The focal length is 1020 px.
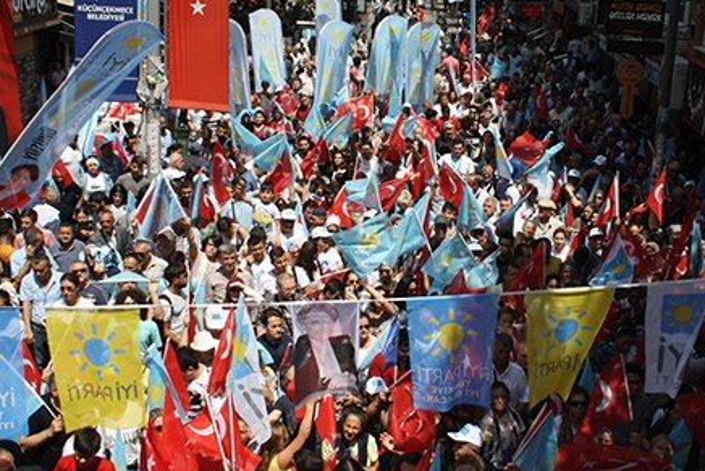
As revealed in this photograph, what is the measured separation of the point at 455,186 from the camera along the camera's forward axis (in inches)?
482

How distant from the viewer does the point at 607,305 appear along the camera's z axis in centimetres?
730

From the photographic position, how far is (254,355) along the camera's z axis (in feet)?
23.2

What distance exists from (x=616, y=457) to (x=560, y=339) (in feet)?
4.37

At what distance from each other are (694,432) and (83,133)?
29.4 feet

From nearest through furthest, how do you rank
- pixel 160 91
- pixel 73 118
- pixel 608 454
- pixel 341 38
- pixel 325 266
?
pixel 608 454 < pixel 73 118 < pixel 325 266 < pixel 160 91 < pixel 341 38

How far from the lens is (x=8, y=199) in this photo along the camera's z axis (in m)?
8.13

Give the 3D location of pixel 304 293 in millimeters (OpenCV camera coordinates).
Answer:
(-435, 532, 9422)

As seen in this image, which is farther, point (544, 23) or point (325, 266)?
point (544, 23)

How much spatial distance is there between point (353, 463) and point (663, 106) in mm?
10374

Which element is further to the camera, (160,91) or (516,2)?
(516,2)

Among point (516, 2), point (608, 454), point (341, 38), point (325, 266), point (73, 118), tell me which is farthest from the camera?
point (516, 2)

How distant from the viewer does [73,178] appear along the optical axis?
12365mm

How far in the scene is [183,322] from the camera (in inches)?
338

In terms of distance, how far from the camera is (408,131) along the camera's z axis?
16.5 m

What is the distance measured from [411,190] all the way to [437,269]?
3200 mm

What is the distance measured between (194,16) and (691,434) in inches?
302

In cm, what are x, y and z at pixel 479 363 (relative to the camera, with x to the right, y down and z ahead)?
(89, 89, 713)

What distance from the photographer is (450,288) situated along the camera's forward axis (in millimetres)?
9480

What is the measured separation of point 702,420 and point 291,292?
3.71 meters

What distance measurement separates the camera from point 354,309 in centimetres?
732

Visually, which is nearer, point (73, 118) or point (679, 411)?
point (679, 411)

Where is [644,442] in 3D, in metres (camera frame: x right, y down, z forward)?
(1.99, 1.41, 6.93)
